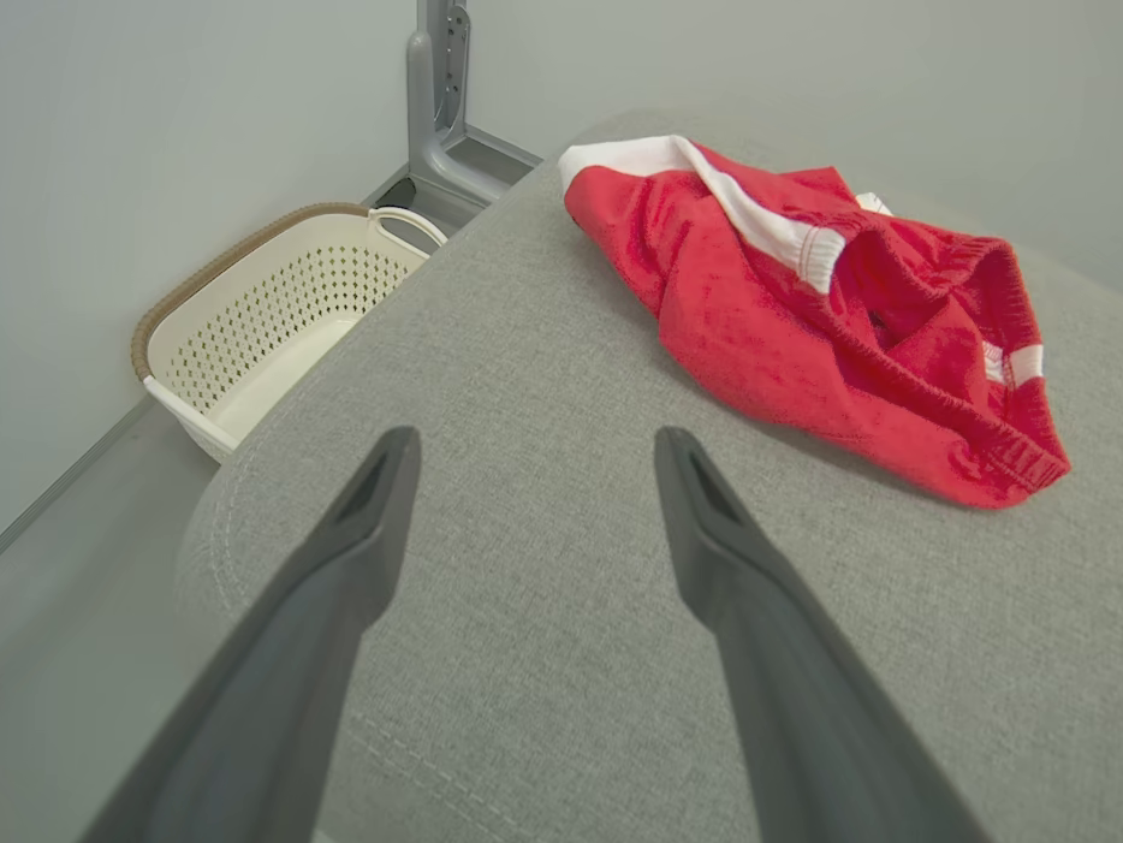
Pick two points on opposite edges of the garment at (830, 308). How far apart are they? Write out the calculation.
Real size ≈ 25.2 cm
Opposite edges: (565, 198), (1045, 398)
Size in pixels = √((1045 - 565)² + (398 - 198)²) = 520 px
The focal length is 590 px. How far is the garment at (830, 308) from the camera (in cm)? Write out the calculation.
Depth = focal length · real size / size in pixels = 590 · 25.2 / 520 = 28.6 cm
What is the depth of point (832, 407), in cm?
24.4
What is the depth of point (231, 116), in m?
0.50
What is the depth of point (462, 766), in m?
0.20
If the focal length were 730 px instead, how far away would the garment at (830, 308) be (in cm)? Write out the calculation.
Depth = focal length · real size / size in pixels = 730 · 25.2 / 520 = 35.4 cm
